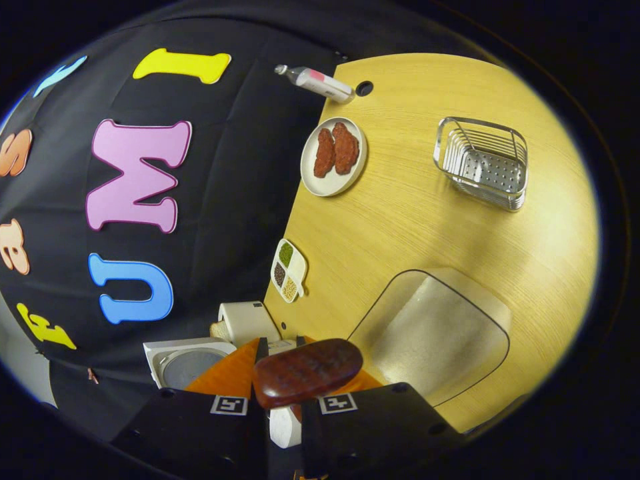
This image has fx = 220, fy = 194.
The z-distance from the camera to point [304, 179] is 49.8cm.
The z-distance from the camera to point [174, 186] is 47.5cm.
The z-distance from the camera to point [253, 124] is 52.5cm.
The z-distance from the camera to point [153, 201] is 45.7cm.
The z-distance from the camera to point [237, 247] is 65.3cm.
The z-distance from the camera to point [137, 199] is 42.5cm.
